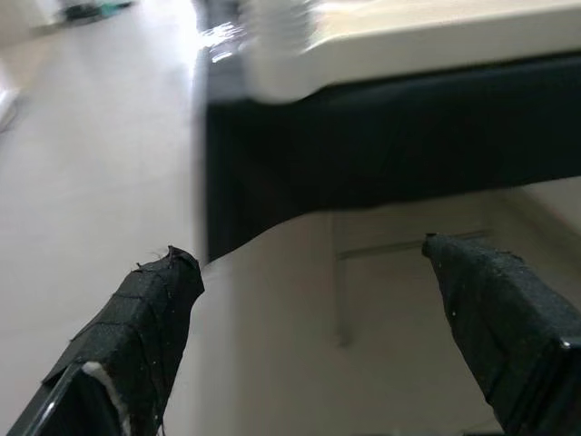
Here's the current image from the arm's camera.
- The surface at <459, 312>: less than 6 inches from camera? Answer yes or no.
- Yes
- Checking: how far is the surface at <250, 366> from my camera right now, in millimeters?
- 868 millimeters or so.
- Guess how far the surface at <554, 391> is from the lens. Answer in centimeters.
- Maybe 6.2 centimeters.
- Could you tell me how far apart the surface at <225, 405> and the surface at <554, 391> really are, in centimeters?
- 87.9 centimeters or so.
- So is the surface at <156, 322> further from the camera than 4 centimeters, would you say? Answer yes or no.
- Yes
